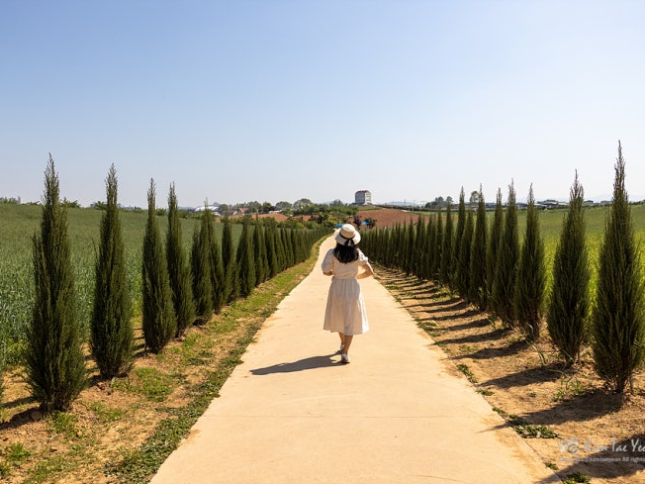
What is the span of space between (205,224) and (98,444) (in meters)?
6.94

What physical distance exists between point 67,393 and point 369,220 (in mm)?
70113

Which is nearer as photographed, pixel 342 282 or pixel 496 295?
pixel 342 282

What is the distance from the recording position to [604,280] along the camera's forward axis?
528 cm

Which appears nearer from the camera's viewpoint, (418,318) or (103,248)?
(103,248)

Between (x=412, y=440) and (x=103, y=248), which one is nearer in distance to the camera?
(x=412, y=440)

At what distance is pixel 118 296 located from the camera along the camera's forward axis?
5660 millimetres

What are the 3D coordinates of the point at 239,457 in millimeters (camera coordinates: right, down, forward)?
(-677, 1769, 3625)

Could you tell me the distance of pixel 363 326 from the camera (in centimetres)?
647

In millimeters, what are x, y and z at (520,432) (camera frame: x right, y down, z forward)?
(1865, 1786, 4141)

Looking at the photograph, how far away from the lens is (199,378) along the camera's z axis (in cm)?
624

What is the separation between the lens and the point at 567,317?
248 inches

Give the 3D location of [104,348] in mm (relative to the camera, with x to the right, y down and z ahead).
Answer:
(-2773, 1360, 5633)

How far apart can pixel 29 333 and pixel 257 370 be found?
112 inches

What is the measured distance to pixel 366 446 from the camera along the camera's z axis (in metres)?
3.75

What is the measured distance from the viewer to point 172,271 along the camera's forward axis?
8.24 m

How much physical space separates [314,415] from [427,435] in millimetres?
1157

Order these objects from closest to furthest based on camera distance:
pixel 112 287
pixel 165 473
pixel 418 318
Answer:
pixel 165 473 → pixel 112 287 → pixel 418 318

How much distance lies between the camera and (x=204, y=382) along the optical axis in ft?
19.7

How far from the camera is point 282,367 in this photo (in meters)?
6.35

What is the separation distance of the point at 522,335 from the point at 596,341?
274 centimetres

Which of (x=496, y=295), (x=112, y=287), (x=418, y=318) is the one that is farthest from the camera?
(x=418, y=318)

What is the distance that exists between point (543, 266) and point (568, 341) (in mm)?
1971
